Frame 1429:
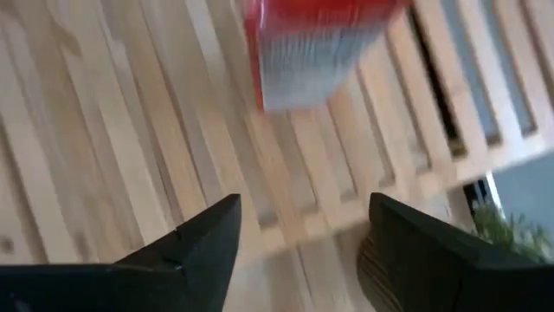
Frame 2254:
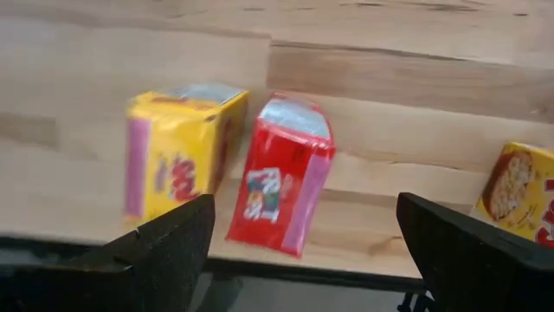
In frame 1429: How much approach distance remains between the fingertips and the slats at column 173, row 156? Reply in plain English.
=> Around 6.6 cm forward.
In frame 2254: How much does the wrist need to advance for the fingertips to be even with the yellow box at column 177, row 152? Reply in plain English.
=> 2.9 cm from the fingertips.
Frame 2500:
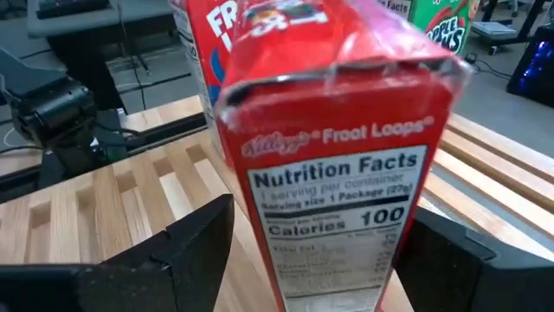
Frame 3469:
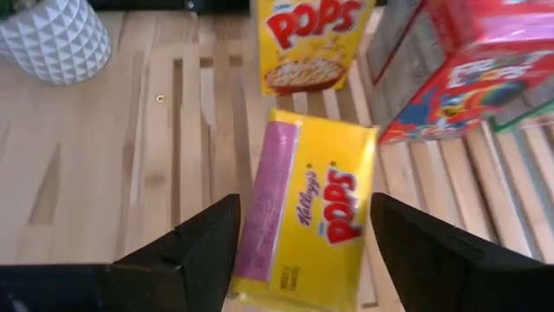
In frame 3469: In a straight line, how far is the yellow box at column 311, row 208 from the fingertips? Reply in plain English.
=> 1.0 cm.
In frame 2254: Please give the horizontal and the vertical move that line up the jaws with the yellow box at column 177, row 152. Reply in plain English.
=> 6.0 cm left and 1.0 cm up, then it's aligned.
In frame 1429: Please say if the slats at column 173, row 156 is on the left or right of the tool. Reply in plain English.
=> Left!
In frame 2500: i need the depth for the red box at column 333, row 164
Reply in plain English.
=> That's 5.5 cm.
